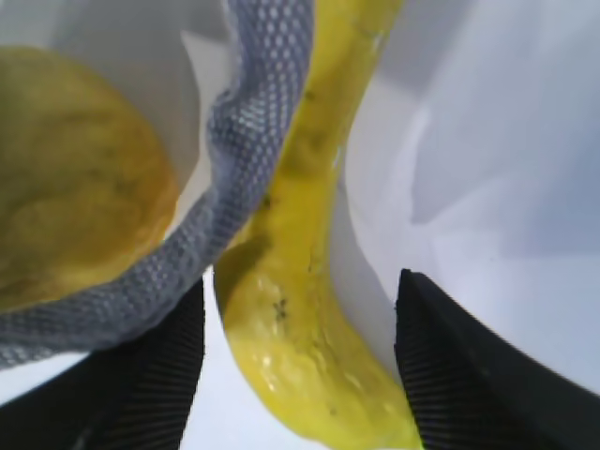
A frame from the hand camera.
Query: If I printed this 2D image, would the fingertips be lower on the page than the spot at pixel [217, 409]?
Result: no
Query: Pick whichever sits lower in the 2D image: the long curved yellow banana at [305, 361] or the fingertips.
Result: the long curved yellow banana at [305, 361]
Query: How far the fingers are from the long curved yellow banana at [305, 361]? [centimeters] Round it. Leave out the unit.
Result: 2
